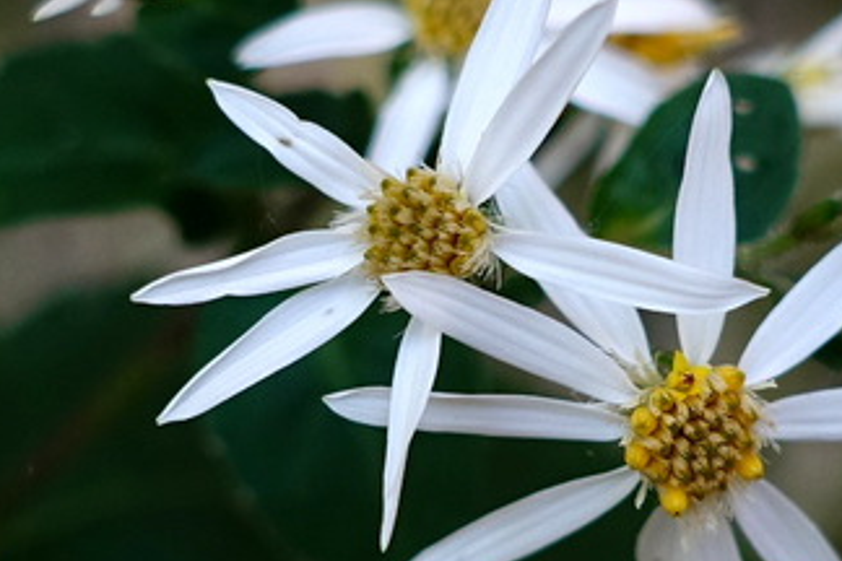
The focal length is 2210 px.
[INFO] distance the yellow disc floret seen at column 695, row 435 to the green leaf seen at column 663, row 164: 1.5 centimeters
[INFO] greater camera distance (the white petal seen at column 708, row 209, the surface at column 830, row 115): the surface at column 830, row 115
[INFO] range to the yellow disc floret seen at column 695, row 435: 9.6 centimeters
